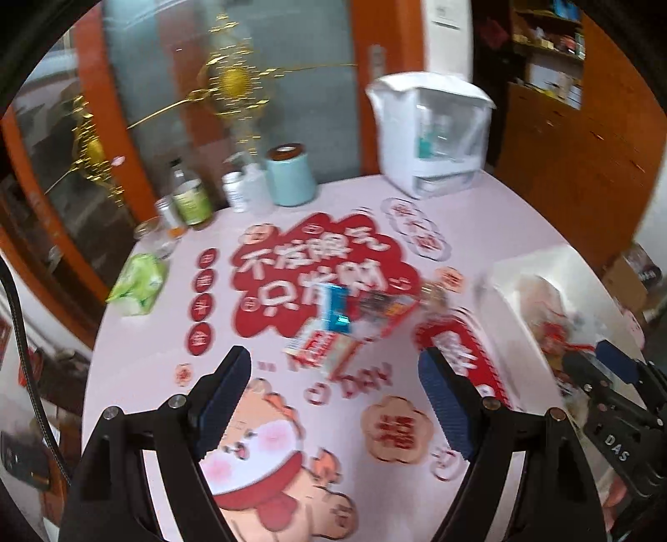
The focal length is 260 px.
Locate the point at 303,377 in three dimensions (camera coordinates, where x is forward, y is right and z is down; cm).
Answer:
(32.5, -3.8, 12.6)

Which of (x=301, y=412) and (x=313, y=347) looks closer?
(x=301, y=412)

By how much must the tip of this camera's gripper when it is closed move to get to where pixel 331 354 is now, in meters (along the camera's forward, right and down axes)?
(0.201, 0.000, 0.060)

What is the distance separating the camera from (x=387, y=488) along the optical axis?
218 mm

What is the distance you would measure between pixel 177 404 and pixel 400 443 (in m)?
0.28

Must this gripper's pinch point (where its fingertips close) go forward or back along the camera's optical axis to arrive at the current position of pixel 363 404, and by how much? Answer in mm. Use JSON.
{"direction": "forward", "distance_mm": 163}

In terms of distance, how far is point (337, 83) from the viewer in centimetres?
49.7

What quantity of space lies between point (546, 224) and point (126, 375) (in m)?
1.00

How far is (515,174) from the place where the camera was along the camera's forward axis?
159.7 centimetres

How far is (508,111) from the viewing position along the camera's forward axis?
135.2cm

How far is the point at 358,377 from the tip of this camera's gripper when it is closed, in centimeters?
21.0

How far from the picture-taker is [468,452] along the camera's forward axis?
5.8cm

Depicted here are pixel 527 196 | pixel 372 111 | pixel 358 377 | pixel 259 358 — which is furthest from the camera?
pixel 527 196

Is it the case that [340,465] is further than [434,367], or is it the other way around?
[340,465]

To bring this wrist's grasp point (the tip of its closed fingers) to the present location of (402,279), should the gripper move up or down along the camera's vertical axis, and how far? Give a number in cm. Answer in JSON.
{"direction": "up", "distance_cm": 4.1}

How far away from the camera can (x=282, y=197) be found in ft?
1.90

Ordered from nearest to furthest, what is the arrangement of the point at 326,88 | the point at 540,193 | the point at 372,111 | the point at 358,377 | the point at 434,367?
the point at 434,367, the point at 358,377, the point at 326,88, the point at 372,111, the point at 540,193

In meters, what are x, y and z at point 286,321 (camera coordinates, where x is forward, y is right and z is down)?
(0.386, -0.069, 0.059)

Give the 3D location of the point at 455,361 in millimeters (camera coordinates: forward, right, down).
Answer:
(314, 172, 108)

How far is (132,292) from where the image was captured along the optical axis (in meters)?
0.41

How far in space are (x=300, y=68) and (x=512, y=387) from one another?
75.4 centimetres

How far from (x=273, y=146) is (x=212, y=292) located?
0.41 m

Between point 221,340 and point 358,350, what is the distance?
0.21m

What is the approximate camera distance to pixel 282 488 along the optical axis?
0.23m

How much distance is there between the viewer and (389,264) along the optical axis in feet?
1.46

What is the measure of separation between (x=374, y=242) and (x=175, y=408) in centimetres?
45.7

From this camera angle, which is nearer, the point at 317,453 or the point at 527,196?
the point at 317,453
